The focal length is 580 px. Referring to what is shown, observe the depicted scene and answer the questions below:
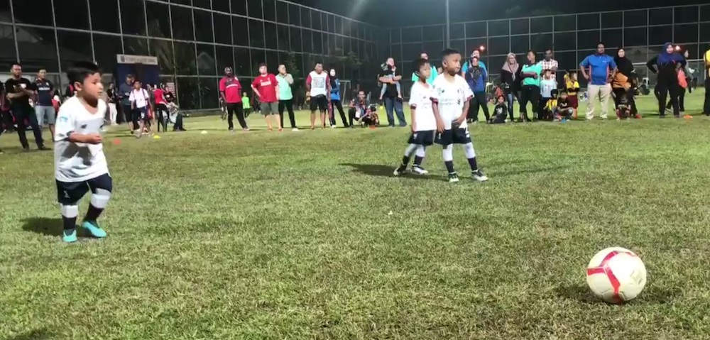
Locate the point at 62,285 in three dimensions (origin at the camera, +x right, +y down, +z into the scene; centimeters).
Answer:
(-200, 79, 400)

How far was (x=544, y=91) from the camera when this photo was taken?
53.4ft

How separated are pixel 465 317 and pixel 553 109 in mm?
14259

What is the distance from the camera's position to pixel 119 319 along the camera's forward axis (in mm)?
3398

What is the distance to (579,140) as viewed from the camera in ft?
37.6

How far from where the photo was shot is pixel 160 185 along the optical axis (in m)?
8.21

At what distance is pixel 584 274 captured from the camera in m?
3.88

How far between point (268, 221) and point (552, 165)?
15.8 ft

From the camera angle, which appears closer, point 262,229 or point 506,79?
point 262,229

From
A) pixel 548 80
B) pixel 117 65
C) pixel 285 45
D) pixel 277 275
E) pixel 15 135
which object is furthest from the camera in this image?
pixel 285 45

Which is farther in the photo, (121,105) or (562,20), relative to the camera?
(562,20)

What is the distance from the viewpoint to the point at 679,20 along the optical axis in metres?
49.9

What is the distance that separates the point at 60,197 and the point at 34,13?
23.4 metres

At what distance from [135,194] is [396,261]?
179 inches

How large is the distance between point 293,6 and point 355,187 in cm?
3803

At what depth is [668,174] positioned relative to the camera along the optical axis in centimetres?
741

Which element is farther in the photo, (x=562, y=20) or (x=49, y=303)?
(x=562, y=20)

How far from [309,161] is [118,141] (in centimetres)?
801

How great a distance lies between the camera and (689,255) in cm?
416

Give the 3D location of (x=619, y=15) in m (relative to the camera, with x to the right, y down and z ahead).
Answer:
(23.08, -13.45, 51.03)

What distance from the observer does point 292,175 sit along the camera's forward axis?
8.72 m

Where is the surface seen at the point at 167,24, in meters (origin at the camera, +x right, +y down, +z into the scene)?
(-10.24, -7.96, 32.00)

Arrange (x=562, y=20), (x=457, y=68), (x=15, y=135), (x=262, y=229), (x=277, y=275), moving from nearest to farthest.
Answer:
1. (x=277, y=275)
2. (x=262, y=229)
3. (x=457, y=68)
4. (x=15, y=135)
5. (x=562, y=20)
